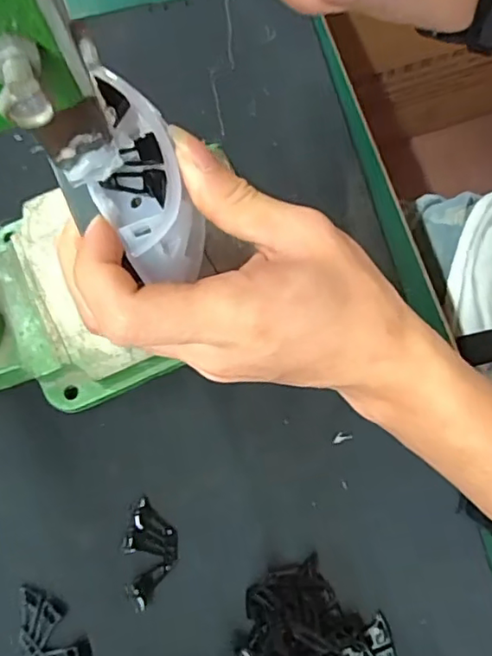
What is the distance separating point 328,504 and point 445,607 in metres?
0.079

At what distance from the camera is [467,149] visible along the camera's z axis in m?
1.188

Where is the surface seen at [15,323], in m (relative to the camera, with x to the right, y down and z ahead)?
(-0.123, -0.002, 0.318)

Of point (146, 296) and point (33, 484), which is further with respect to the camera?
point (33, 484)

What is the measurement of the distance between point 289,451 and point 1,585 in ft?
0.547

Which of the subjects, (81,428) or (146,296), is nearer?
(146,296)

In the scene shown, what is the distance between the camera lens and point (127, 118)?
0.222 meters

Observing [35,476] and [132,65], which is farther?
[132,65]

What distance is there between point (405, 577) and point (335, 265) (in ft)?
0.606

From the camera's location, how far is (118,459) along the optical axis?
1.066 feet

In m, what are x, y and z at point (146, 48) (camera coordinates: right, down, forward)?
(-0.065, -0.182, 0.390)

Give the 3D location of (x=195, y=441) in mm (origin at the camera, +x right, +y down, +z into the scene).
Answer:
(-27, 63, 327)

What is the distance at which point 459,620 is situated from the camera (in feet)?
0.995

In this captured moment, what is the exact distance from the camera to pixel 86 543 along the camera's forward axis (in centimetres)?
31.6

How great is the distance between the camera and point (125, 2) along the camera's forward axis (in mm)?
396

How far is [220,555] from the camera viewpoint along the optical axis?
31.2 centimetres

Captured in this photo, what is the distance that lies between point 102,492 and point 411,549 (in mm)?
167

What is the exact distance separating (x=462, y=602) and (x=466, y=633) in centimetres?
1.5

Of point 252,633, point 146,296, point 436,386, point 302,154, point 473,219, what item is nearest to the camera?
point 146,296

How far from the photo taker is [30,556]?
31.6 centimetres

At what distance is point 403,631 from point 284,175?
0.265 metres

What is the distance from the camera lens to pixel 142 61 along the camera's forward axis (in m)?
0.386

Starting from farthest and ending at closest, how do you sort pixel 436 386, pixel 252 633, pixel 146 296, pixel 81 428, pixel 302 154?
pixel 302 154 → pixel 81 428 → pixel 252 633 → pixel 436 386 → pixel 146 296
